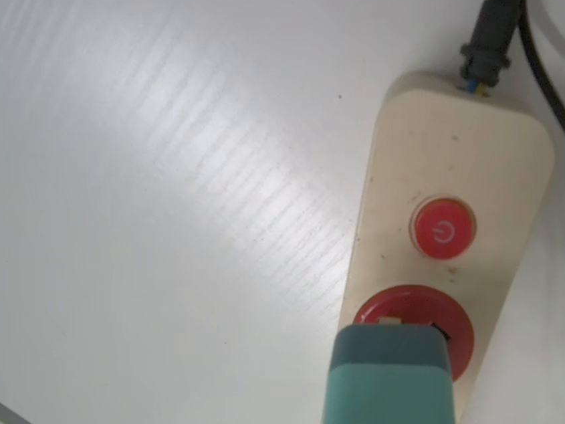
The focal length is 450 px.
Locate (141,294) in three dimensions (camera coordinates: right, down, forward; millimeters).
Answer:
(-51, 30, 184)

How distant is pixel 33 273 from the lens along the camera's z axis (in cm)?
19.4

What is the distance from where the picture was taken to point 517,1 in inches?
4.28

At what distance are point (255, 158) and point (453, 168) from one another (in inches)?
2.68

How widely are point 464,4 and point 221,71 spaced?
0.072 meters

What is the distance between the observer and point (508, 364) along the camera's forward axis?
15.1cm

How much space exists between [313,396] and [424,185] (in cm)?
10.7

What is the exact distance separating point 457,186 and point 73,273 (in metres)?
0.148

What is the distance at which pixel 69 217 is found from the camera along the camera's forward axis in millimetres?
180

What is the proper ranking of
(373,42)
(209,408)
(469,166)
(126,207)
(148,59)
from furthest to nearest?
1. (209,408)
2. (126,207)
3. (148,59)
4. (373,42)
5. (469,166)

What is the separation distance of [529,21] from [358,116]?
0.053 m

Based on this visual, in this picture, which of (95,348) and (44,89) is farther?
(95,348)

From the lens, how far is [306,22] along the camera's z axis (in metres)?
0.135

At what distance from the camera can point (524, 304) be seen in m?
0.142

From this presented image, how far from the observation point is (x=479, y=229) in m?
0.107

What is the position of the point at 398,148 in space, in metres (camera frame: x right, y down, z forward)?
(0.028, -0.014, 0.108)

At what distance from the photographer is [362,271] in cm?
11.9

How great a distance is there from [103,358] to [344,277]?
0.109m

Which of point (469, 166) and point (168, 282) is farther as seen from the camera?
point (168, 282)

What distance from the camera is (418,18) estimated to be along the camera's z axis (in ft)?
0.412

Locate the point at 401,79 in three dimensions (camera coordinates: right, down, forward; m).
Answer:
(0.034, -0.034, 0.128)

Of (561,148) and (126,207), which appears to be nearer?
(561,148)

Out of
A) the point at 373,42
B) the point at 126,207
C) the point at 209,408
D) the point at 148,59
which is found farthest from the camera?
the point at 209,408
